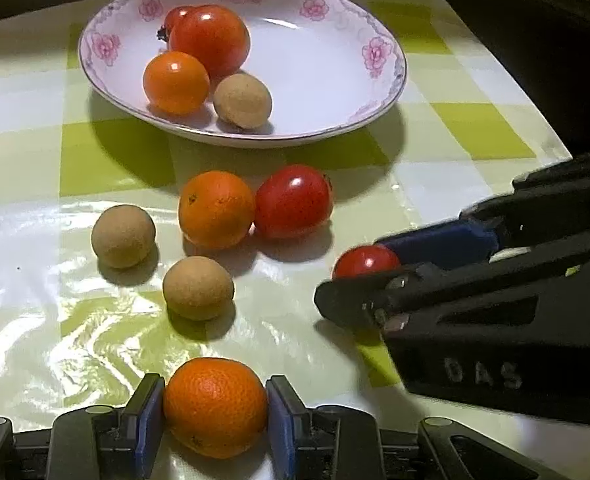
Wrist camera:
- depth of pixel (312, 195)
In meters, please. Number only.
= 0.201
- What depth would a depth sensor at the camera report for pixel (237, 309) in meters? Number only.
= 0.189
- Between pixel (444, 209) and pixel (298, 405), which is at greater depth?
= pixel (444, 209)
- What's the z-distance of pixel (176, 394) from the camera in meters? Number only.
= 0.132
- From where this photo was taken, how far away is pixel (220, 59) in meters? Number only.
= 0.247
